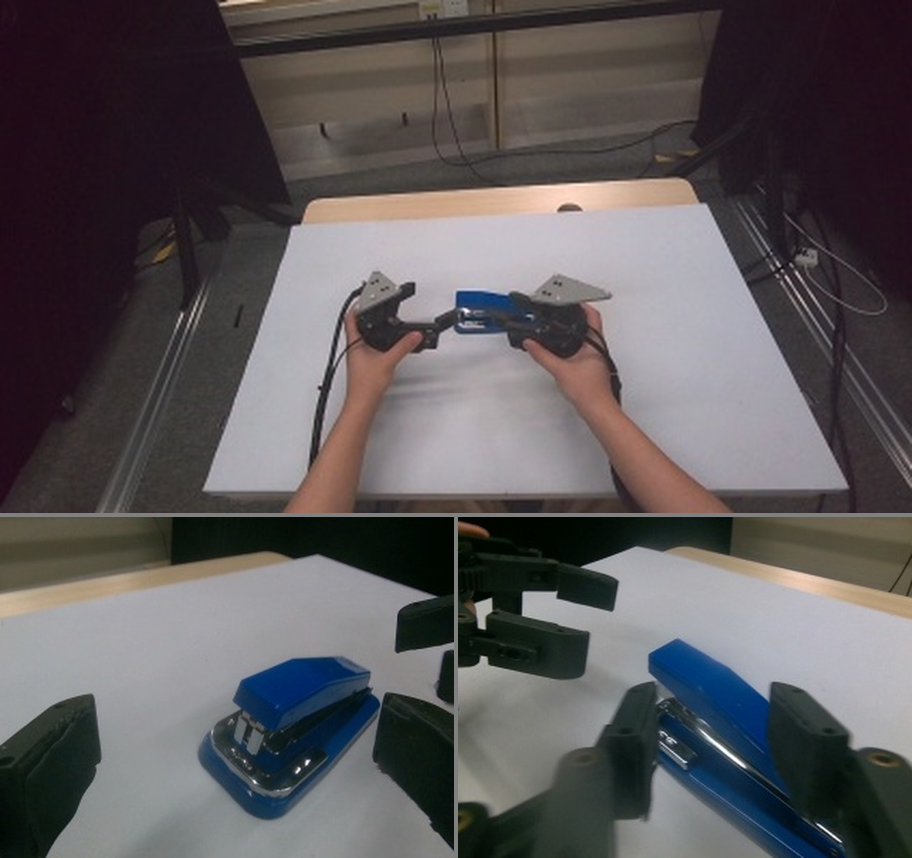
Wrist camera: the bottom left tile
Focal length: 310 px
Relative to the camera, the table at (117, 645) sits at a depth of 24.6 cm.
The depth of point (157, 783) is 15.6 cm.
Depth-wise, of point (314, 736) and point (308, 693), the nearer is point (308, 693).
Looking through the camera, point (141, 564) is about 159.4 cm away.
Point (399, 537) appears at a camera distance of 79.6 cm.
